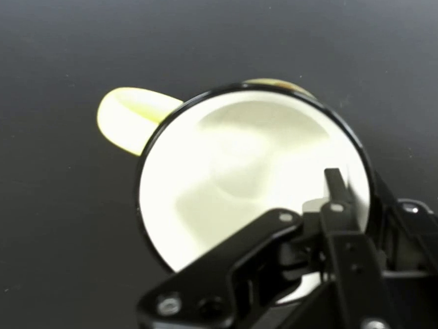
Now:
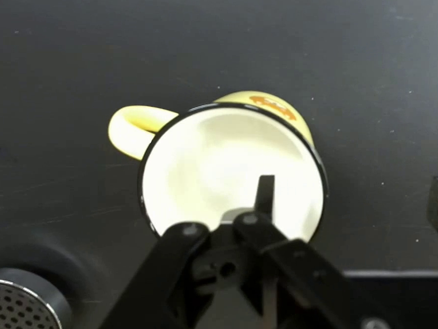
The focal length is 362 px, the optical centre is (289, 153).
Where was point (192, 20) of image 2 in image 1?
hidden
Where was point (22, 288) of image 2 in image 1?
out of view
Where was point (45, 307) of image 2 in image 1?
out of view
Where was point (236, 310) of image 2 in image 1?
out of view
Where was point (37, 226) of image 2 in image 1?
out of view
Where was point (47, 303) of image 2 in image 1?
out of view
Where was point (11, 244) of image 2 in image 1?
out of view
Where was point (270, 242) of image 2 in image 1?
on the gripper
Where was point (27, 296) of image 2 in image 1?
out of view
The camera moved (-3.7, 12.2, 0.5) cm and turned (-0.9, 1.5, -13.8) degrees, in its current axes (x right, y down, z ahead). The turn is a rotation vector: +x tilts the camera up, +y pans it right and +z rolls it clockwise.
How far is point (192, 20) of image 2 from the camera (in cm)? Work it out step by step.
Same point in image 1: hidden, so can't triangulate
Depth by eye ≈ 23.7 cm
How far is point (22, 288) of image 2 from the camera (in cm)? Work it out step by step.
Same point in image 1: out of view, so can't triangulate
Depth by eye ≈ 25.8 cm
